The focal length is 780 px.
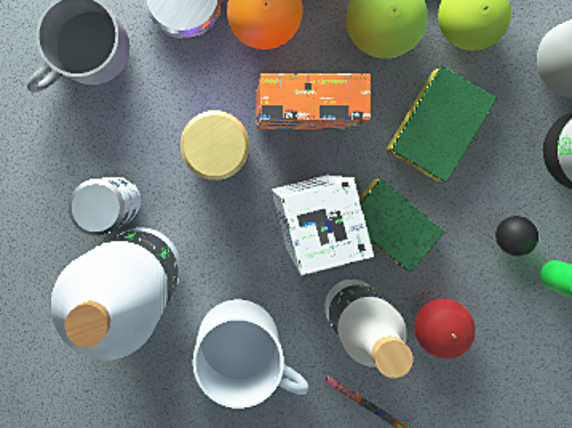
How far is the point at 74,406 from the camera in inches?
34.05

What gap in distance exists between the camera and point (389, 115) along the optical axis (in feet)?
2.839

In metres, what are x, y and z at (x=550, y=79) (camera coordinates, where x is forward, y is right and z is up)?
(0.852, 0.280, 0.144)

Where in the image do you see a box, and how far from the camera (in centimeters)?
[321,222], 66.4 centimeters

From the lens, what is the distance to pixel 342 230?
666mm

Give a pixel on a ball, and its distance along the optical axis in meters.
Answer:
[516, 235], 0.839 meters

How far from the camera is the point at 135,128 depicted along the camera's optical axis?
2.787 ft

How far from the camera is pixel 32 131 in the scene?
843 mm

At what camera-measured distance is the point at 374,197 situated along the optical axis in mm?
831

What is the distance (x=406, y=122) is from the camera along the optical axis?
83.9 centimetres

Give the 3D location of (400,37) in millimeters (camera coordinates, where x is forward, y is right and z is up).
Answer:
(791, 115, 178)

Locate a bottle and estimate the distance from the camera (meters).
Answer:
(115, 294), 0.587 meters

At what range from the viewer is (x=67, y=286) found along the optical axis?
23.67 inches
